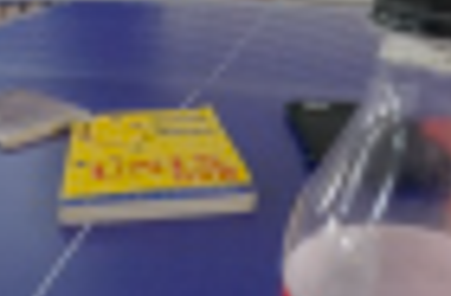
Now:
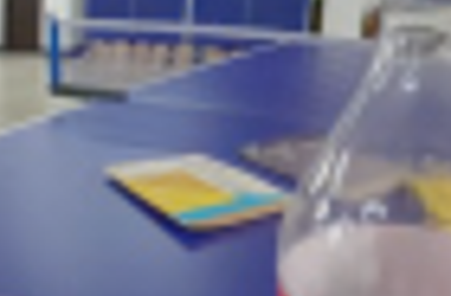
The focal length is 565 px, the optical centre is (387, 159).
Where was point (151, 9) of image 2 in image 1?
out of view
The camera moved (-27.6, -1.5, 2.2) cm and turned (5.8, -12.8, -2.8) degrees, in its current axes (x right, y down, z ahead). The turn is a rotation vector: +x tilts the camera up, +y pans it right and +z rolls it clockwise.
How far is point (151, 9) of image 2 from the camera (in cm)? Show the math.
Same point in image 1: out of view, so can't triangulate
Depth ≈ 624.7 cm
